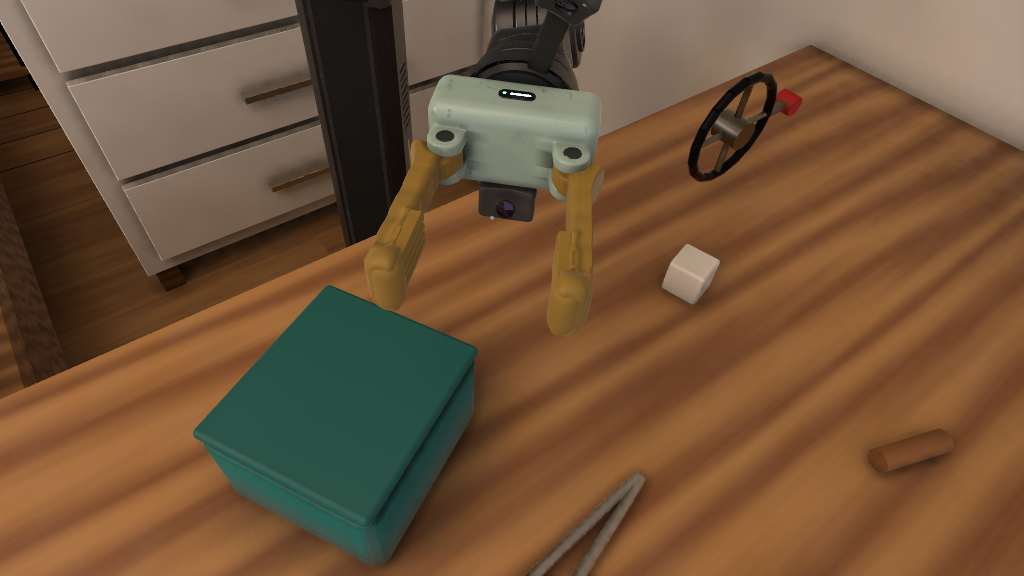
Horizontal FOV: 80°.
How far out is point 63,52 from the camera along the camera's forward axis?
1.011 metres

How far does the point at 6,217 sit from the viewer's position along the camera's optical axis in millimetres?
1453

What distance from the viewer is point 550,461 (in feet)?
1.430

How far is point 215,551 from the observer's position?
0.383 metres

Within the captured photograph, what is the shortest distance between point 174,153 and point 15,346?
456 millimetres

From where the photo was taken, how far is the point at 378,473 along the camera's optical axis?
33.7 centimetres

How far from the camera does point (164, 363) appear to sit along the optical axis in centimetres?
47.0

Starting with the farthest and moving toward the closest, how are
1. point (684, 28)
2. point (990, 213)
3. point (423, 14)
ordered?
point (423, 14), point (684, 28), point (990, 213)

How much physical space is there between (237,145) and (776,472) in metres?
1.276

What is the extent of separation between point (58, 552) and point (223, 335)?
0.576ft

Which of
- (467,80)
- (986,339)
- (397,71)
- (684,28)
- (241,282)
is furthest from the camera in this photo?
(241,282)

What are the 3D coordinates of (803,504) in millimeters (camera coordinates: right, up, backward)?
(204, -151, -426)

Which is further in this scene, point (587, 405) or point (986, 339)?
point (986, 339)

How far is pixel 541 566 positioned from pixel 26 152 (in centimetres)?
209.9

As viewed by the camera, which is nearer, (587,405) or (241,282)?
(587,405)

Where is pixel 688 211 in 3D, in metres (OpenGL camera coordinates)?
(0.181, 0.078, -0.624)

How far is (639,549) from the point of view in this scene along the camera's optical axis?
39.9 cm

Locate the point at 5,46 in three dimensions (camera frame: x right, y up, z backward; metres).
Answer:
(-1.665, 0.794, -2.004)

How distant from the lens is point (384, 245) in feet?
0.827

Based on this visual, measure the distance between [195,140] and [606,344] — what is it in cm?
109.1

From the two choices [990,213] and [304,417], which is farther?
[990,213]

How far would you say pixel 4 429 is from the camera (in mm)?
427
